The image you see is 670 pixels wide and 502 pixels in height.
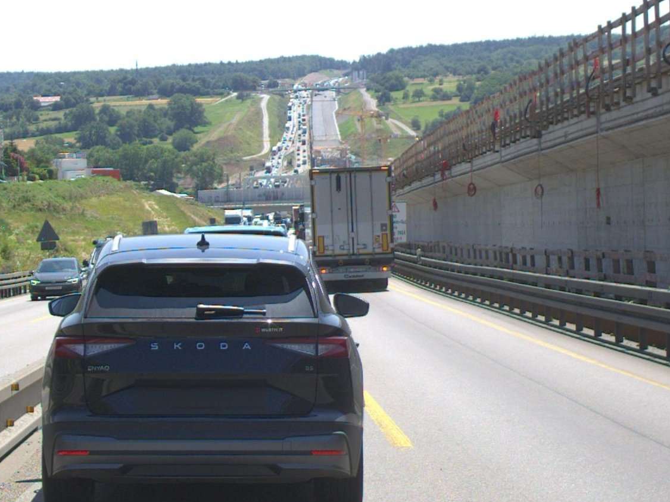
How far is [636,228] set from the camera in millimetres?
51258

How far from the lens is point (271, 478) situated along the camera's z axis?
35.0 ft

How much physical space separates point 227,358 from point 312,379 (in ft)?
1.54

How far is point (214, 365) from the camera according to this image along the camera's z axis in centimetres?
1050

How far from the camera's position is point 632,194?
169 ft

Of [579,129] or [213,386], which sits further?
[579,129]

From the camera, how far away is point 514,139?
6792 centimetres

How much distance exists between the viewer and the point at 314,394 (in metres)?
10.5

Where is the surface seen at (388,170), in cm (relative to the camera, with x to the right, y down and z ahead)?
(169, -253, 6453)

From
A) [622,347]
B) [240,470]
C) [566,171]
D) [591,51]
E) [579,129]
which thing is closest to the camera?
[240,470]

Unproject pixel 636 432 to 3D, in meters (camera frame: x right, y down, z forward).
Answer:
(2.53, 1.51, 17.21)

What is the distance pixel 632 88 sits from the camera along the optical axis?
44.7 metres

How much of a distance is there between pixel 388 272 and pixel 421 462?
50089mm

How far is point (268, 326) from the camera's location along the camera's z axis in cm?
1053

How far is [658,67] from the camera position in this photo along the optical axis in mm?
42173

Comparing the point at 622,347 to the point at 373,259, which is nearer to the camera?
the point at 622,347

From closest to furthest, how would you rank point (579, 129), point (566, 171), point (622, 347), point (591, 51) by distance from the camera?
point (622, 347) → point (591, 51) → point (579, 129) → point (566, 171)

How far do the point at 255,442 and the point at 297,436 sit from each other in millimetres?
217

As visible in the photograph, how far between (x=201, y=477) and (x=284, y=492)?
0.47 meters

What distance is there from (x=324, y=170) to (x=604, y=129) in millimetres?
17053

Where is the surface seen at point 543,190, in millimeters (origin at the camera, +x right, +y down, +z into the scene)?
(7059, -2030, 69418)

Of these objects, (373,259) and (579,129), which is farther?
(373,259)

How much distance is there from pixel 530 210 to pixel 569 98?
1888 centimetres
